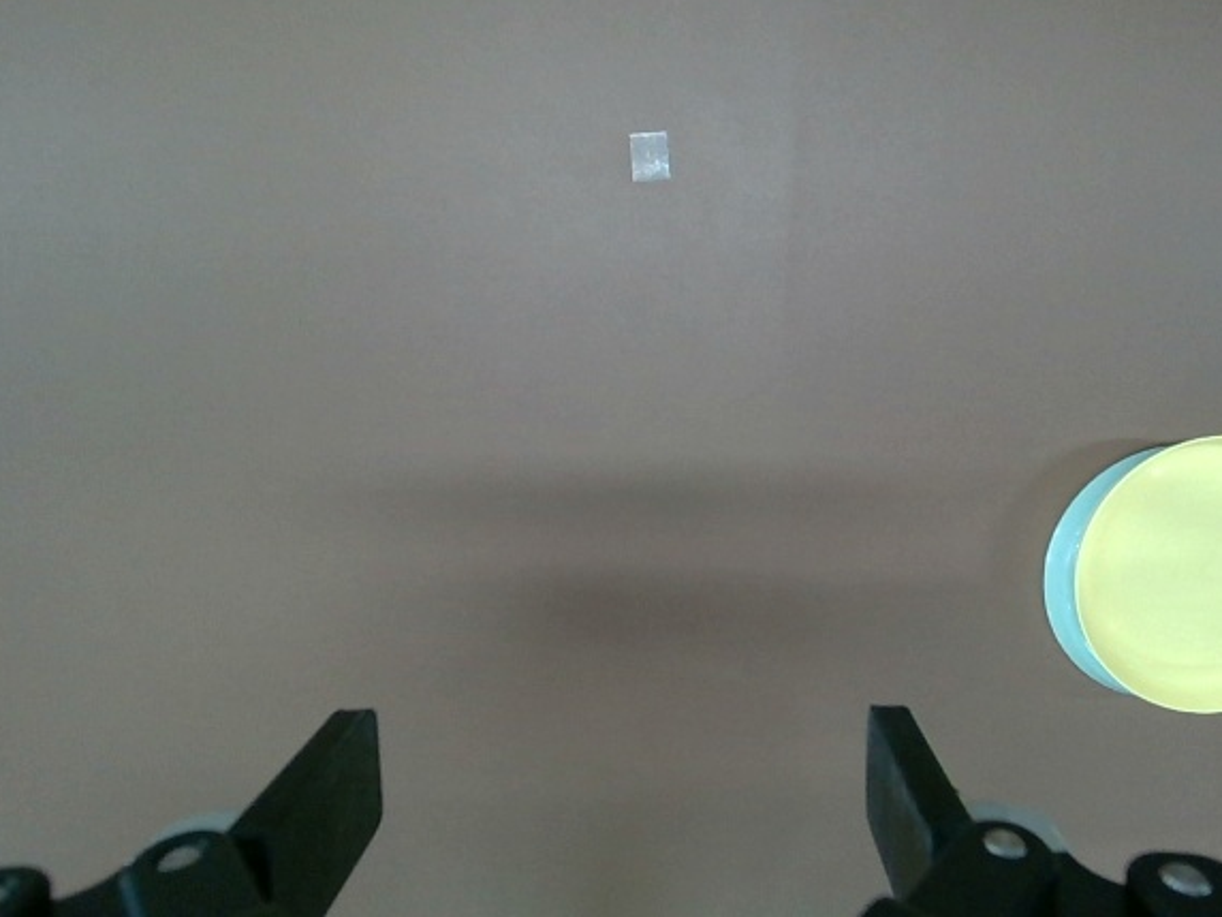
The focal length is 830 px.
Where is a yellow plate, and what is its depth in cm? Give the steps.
Position in the image: (1216, 552)
Opposite edges: (1214, 437), (1214, 710)
Apparent size = 710 − 437 = 273 px
Physical size ≈ 18.4 cm
Depth = focal length × physical size / apparent size = 830 × 18.4 / 273 = 55.9 cm
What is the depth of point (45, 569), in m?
0.557
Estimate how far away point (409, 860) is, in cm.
58.6
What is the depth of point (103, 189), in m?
0.524
